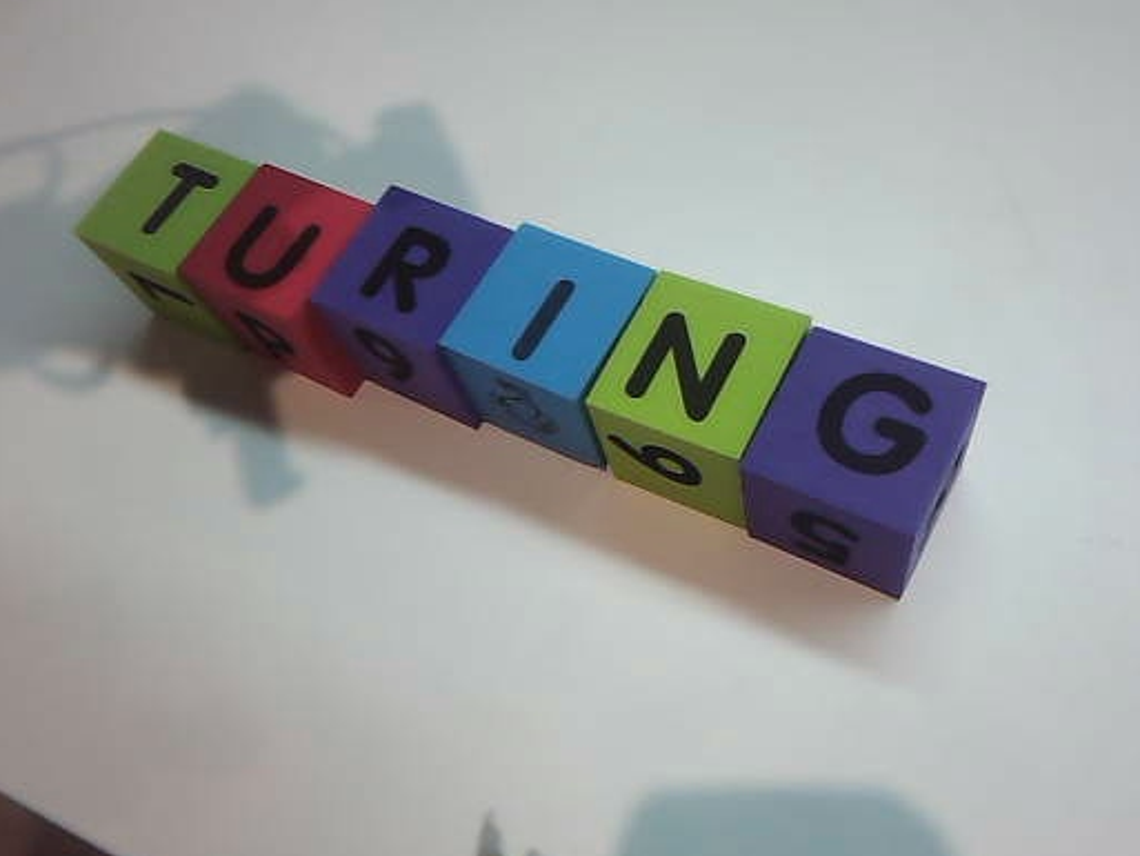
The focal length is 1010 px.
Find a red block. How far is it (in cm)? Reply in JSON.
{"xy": [263, 259], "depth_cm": 33.9}
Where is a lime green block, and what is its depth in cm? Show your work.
Position in the image: (687, 385)
Opposite edges: (655, 490), (722, 290)
Size in the image = sqrt((722 - 655)^2 + (490 - 290)^2) = 211 px
Physical size: about 6.6 cm
Depth = focal length * physical size / size in the image = 1010 * 6.6 / 211 = 31.6 cm
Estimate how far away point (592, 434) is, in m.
0.32
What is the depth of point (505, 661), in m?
0.32
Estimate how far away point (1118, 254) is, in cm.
34.1
